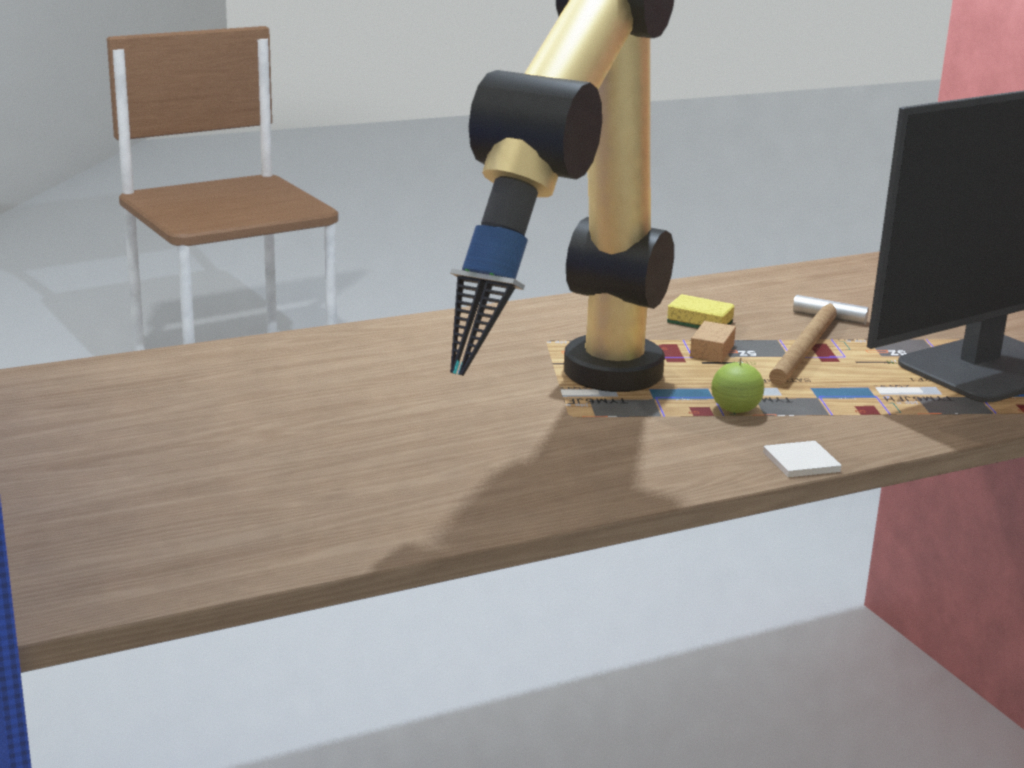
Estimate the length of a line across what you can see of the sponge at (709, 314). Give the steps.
Physical span ~ 9.7 cm
Endpoints: (668, 307), (732, 319)
Span in the image = sqrt((732 - 668)**2 + (319 - 307)**2) = 65 px
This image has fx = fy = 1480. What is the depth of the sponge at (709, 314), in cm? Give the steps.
Depth = focal length * physical span / span in the image = 1480 * 9.7 / 65 = 220.9 cm
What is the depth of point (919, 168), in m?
1.857
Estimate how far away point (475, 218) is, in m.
5.238
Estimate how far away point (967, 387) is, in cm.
200.5
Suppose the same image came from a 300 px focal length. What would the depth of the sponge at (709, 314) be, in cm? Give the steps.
Depth = focal length * physical span / span in the image = 300 * 9.7 / 65 = 44.8 cm
